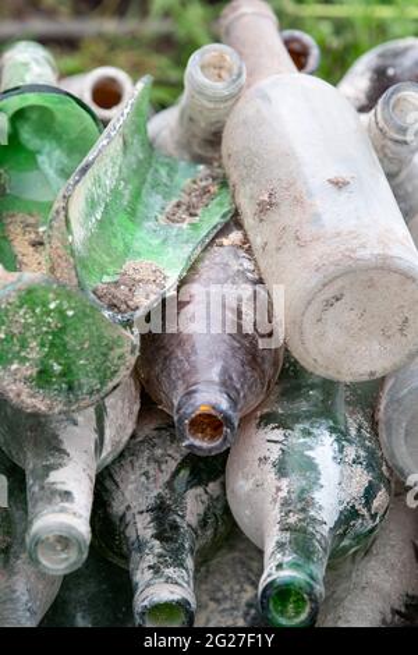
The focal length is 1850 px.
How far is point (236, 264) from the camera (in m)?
0.98
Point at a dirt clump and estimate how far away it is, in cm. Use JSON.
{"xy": [133, 287], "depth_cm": 93.2}
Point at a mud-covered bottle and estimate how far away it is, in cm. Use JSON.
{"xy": [305, 489], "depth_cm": 91.7}
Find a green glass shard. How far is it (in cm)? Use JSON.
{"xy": [134, 218], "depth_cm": 100.9}
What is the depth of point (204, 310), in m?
0.94
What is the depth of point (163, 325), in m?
0.94
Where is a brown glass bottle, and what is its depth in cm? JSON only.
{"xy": [215, 347], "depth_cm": 91.9}
